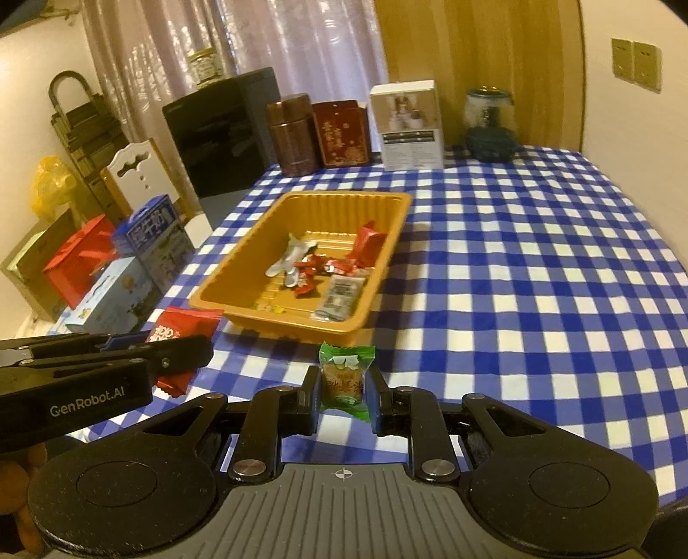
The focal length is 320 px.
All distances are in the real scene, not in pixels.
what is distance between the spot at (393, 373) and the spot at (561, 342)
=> 18.8 cm
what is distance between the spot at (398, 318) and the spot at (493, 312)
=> 11.1 cm
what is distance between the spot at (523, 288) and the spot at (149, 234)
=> 97.8 cm
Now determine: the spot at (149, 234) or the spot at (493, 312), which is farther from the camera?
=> the spot at (149, 234)
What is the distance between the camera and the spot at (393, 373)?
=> 31.1 cm
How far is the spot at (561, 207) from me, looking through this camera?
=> 45.9 cm
